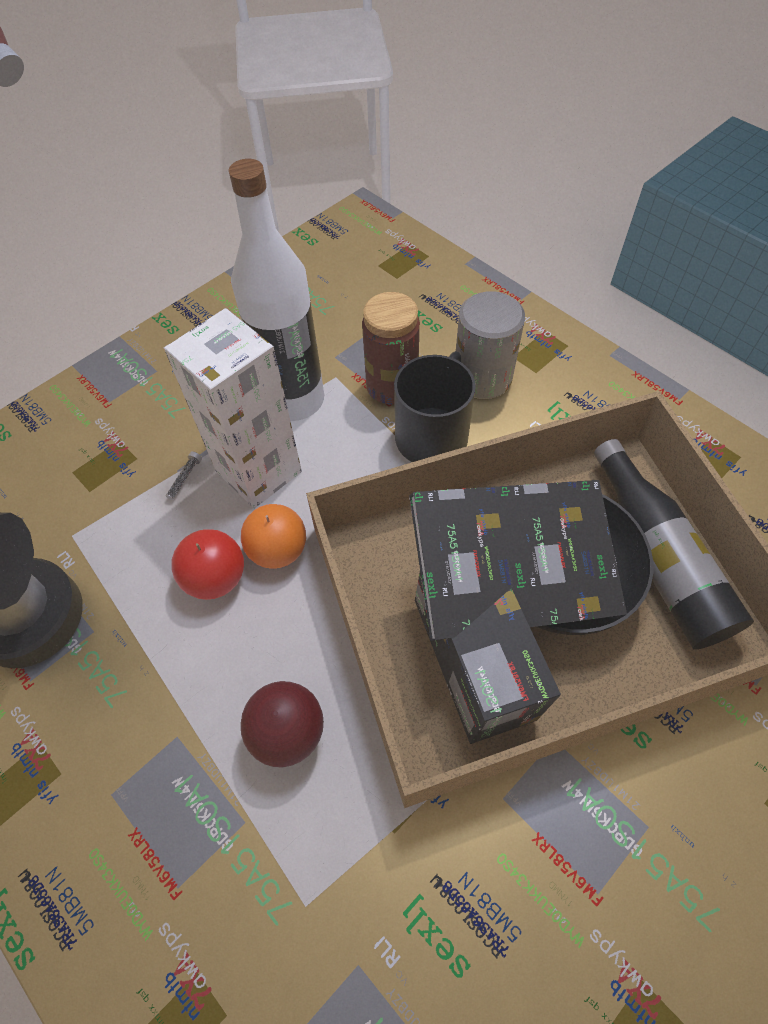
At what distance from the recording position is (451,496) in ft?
1.982

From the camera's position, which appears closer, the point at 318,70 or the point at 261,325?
the point at 261,325

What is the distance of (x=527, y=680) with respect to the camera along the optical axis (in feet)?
1.826

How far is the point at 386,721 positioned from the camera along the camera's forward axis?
0.565 meters

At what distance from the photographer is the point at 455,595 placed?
0.583 metres

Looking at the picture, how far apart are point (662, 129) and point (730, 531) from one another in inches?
95.99

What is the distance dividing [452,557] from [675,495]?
0.317 meters

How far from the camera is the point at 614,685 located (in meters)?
0.648

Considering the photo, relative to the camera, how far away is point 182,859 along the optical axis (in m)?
0.584

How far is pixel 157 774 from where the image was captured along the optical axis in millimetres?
620

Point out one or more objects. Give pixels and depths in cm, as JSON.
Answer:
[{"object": "book", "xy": [515, 553], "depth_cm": 60.7}, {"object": "jar", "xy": [388, 341], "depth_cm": 73.9}]

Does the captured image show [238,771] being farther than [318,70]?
No

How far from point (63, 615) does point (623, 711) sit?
1.738 feet

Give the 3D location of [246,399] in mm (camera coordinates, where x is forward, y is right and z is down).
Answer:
(630, -128, -105)

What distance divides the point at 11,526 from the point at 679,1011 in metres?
0.670

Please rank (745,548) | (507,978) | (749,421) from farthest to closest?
(749,421)
(745,548)
(507,978)

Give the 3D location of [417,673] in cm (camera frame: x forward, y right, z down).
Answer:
(65.8, 3.3, 15.7)

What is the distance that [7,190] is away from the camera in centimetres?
242.2
